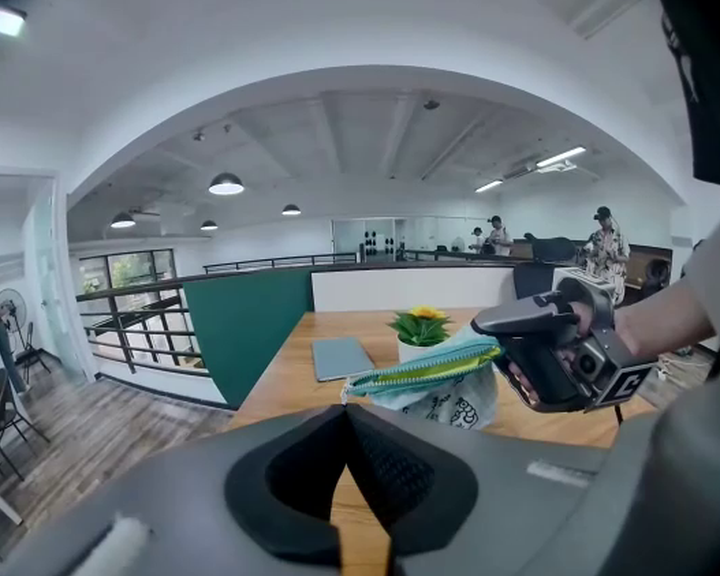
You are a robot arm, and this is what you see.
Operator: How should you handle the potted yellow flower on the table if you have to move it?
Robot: Grip the pot gently, keep it upright.
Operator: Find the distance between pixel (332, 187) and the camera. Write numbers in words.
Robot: Seventeen feet.
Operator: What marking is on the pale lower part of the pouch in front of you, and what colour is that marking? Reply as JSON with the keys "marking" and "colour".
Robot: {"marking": "printed line drawings", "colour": "black"}
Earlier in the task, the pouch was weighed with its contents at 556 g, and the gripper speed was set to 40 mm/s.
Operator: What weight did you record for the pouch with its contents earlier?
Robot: The pouch with its contents weighed 556 g.
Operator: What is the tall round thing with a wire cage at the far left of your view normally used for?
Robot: It is a fan, normally used to move air and keep people cool.
